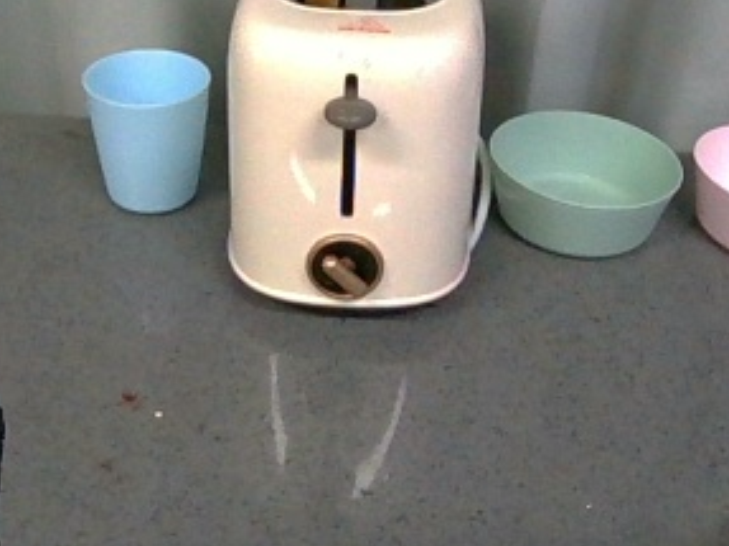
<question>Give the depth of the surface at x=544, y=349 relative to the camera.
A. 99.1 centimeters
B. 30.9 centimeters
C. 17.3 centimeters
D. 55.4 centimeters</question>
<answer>D.</answer>
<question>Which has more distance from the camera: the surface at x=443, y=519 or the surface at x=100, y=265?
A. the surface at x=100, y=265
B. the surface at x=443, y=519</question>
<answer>A.</answer>
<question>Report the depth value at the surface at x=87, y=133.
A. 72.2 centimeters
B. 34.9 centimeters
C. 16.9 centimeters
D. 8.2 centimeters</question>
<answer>A.</answer>
